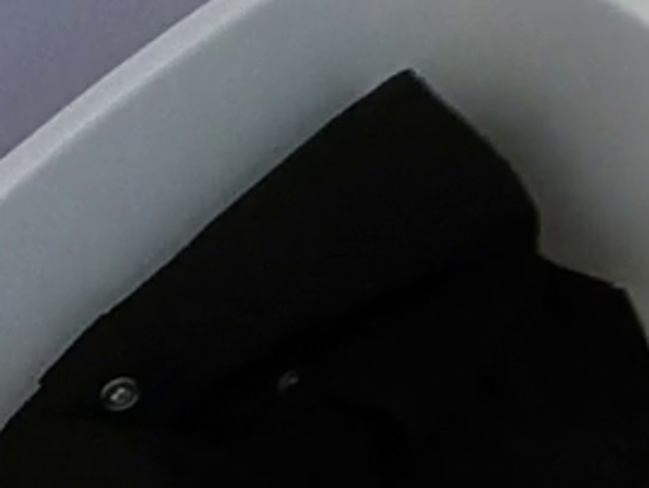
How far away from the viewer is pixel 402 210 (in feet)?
0.828

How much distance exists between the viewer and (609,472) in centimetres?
27.2

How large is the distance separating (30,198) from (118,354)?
0.187 ft

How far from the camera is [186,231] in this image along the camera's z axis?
261 millimetres

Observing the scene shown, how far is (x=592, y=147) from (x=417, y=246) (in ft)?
0.236

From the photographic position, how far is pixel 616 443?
0.909ft

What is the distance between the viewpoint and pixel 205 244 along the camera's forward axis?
9.81 inches

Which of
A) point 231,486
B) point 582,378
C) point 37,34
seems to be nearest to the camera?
point 231,486

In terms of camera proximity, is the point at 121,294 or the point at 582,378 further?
the point at 582,378

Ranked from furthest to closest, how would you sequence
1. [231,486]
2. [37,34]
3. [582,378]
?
[582,378]
[37,34]
[231,486]

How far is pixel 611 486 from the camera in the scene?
270 mm

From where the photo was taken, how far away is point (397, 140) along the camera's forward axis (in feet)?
0.839

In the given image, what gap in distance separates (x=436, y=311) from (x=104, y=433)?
115mm

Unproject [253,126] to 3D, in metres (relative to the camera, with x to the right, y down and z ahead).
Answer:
(-0.023, -0.037, 0.256)

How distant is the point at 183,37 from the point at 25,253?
74mm

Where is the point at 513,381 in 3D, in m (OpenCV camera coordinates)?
(0.068, 0.049, 0.284)

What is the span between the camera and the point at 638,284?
0.981 ft

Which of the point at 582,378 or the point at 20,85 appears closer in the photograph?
the point at 20,85

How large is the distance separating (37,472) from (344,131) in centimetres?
13.9

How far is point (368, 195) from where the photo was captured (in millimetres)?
251

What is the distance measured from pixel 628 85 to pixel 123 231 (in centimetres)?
16.0

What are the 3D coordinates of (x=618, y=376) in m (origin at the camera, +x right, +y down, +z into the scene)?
(0.111, 0.050, 0.291)
